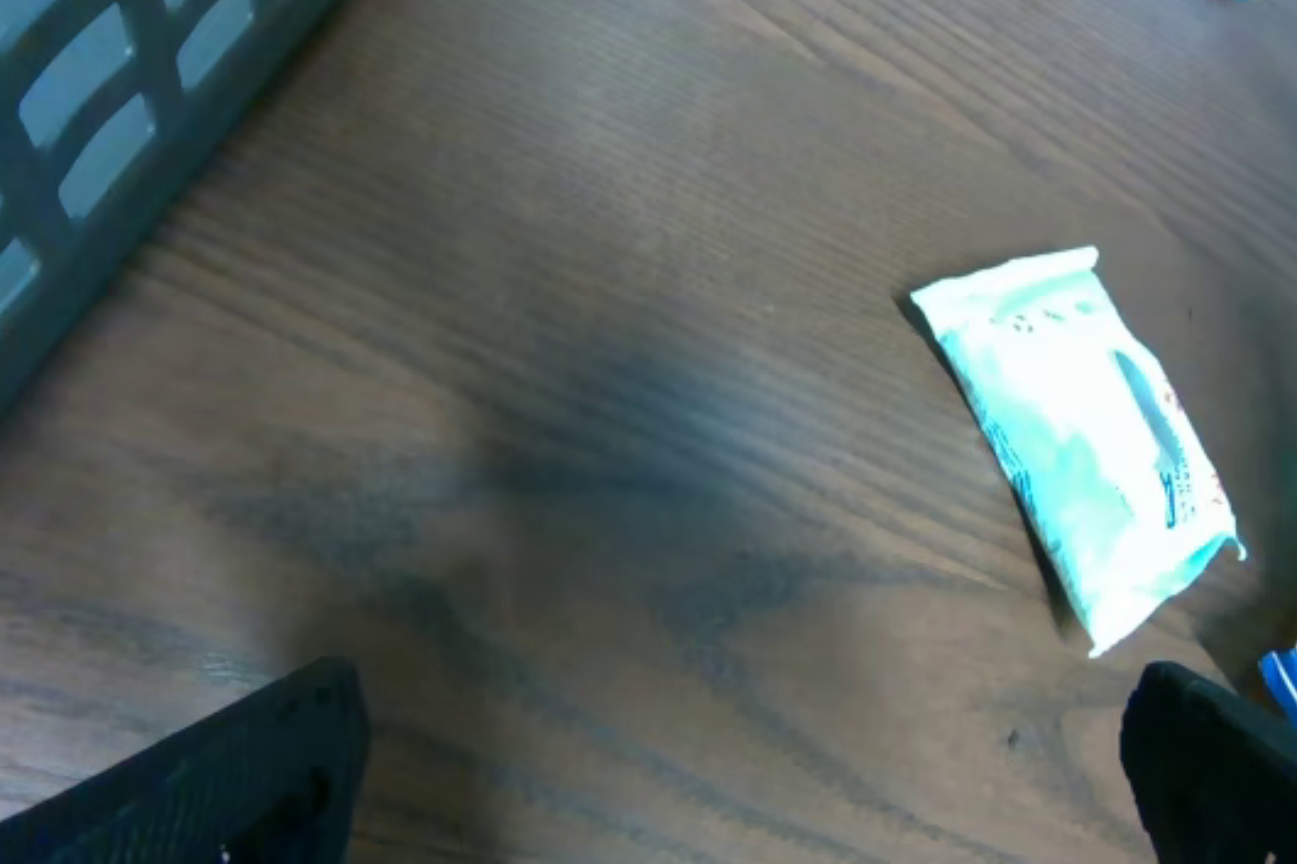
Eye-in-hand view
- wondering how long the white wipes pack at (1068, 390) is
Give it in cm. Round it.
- About 12 centimetres.
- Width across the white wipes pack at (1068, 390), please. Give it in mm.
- About 59 millimetres.
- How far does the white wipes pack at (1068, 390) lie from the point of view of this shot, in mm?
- About 248 millimetres.
